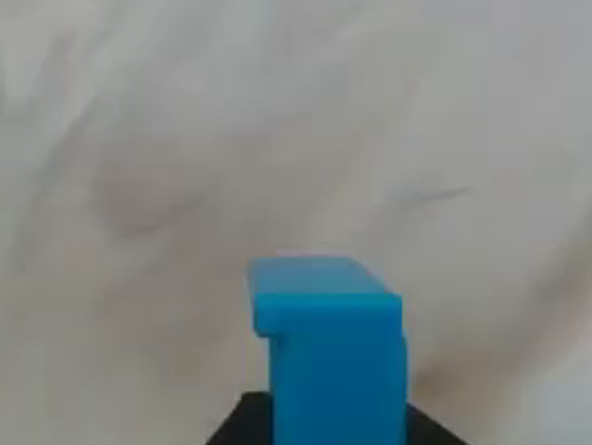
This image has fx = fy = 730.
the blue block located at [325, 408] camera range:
79 millimeters
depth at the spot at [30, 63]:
135 millimeters
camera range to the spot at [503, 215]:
149 millimeters
